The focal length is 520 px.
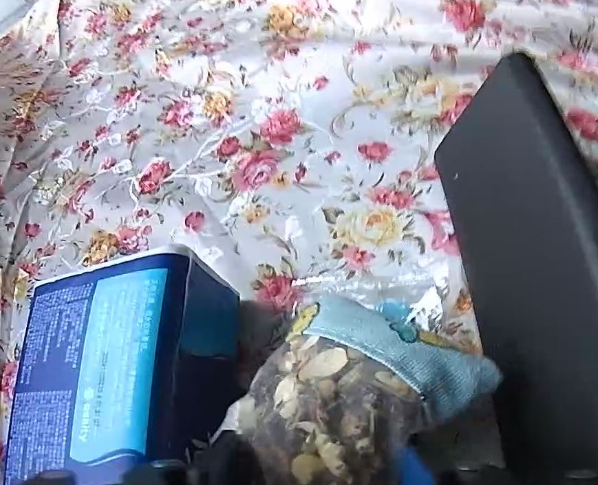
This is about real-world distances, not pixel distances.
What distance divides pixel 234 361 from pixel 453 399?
105 mm

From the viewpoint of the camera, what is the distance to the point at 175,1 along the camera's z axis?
417 mm

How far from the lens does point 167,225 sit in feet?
0.899

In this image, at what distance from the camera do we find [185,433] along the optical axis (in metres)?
0.169

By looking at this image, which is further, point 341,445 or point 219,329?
point 219,329

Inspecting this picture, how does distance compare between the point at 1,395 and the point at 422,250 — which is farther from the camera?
the point at 1,395

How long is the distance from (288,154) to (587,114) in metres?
0.155

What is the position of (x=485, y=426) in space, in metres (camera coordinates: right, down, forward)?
(0.066, 0.064, 0.165)

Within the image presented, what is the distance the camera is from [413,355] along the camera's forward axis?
0.453ft

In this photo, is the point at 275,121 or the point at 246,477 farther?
the point at 275,121

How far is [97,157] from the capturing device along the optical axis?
341 millimetres

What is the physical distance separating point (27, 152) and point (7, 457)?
0.265m

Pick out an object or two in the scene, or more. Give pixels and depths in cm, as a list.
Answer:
- black flat block (556, 278): 13.9 cm

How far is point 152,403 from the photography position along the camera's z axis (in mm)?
162

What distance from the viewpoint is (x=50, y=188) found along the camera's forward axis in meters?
0.345

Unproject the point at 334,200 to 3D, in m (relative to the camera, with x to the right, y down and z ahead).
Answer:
(0.016, -0.020, 0.241)

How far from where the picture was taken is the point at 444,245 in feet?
0.681

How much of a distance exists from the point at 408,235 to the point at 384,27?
141mm
